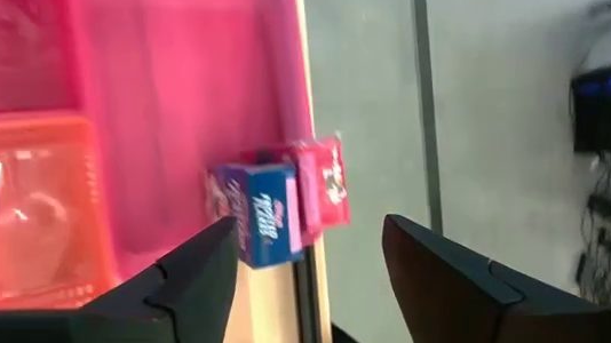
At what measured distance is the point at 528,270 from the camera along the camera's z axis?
1.989 meters

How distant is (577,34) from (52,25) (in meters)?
2.648

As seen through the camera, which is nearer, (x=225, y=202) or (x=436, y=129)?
(x=225, y=202)

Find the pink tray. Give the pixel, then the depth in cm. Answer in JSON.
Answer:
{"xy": [183, 104], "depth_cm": 35.9}

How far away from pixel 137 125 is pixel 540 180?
2.204 m

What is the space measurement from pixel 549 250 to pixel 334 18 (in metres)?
1.726

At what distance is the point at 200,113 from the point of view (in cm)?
36.7

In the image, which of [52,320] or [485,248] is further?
[485,248]

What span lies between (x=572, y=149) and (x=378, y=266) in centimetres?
148.9

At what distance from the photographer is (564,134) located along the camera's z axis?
7.007 feet

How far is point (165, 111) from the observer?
0.351m

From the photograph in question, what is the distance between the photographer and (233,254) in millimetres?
97

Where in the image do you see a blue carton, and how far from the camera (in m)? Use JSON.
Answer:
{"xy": [262, 215], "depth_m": 0.262}

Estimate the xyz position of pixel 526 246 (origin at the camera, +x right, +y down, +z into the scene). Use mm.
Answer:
(1144, 389, 1981)

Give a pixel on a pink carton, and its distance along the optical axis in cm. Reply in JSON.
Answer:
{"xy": [323, 188], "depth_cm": 28.7}

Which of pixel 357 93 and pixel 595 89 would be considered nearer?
pixel 357 93

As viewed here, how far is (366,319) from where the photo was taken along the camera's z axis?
1.464 metres

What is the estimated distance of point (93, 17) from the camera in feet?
1.052

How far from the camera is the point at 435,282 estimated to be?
0.081 metres

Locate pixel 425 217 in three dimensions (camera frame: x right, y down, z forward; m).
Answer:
(0.507, 0.198, 1.616)
